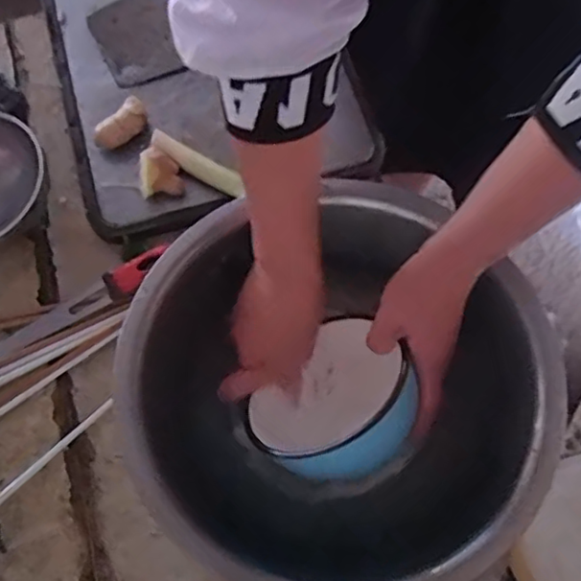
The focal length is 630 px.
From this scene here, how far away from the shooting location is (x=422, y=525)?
0.457m

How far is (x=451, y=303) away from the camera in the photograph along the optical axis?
0.457m

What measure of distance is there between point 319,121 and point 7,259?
1.200 feet

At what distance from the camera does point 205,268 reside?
516 mm

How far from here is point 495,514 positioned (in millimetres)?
436

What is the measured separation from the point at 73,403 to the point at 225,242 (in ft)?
0.682

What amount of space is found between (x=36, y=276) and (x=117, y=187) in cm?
11.9

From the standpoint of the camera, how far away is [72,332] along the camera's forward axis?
1.893 feet

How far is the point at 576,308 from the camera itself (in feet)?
3.939

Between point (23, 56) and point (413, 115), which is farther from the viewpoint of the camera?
point (413, 115)

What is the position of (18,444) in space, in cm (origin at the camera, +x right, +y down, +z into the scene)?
(-24.5, 13.9, 54.7)

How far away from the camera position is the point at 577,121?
1.270 feet

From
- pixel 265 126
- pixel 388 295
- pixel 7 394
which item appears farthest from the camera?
pixel 7 394

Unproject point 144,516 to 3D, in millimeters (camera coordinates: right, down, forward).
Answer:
(-126, 195, 527)

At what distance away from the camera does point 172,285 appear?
500mm

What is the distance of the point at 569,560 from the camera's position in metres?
0.718

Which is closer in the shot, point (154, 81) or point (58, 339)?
point (58, 339)

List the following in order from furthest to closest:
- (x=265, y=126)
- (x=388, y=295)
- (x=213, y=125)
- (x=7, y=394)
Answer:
1. (x=213, y=125)
2. (x=7, y=394)
3. (x=388, y=295)
4. (x=265, y=126)

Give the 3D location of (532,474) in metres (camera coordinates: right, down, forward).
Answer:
(0.169, 0.129, 0.443)

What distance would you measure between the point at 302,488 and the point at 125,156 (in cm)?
37.3

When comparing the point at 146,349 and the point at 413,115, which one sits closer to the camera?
the point at 146,349

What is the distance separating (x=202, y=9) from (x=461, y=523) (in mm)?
370

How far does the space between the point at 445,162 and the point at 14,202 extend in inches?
23.23
